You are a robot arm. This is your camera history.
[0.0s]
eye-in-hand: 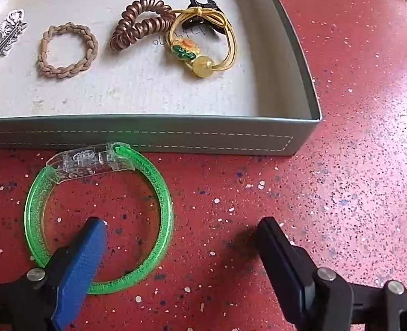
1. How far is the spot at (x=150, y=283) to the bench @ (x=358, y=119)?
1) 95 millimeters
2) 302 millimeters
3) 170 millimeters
3
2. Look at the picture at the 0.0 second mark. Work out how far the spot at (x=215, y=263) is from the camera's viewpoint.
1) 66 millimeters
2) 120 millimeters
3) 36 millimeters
2
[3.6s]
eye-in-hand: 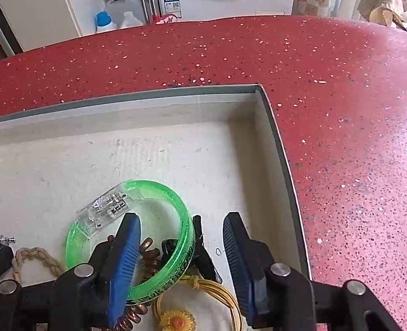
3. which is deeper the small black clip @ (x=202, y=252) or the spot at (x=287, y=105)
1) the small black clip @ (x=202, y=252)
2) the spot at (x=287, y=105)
2
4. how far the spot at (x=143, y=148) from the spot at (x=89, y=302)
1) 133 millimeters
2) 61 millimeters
1
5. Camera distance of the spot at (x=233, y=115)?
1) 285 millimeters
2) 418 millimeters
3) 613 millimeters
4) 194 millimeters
4
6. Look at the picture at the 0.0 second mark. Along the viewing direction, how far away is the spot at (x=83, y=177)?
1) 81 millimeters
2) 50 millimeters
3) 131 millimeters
3
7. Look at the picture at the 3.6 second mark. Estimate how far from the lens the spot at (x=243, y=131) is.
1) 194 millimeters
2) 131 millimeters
1
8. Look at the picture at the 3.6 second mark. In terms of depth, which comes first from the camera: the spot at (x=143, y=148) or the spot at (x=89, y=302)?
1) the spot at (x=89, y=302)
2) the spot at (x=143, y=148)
1
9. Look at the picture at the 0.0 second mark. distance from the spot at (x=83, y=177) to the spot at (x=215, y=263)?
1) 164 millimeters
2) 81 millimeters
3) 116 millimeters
2
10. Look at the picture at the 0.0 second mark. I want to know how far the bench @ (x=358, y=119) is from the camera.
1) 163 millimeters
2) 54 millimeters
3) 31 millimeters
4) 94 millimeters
1
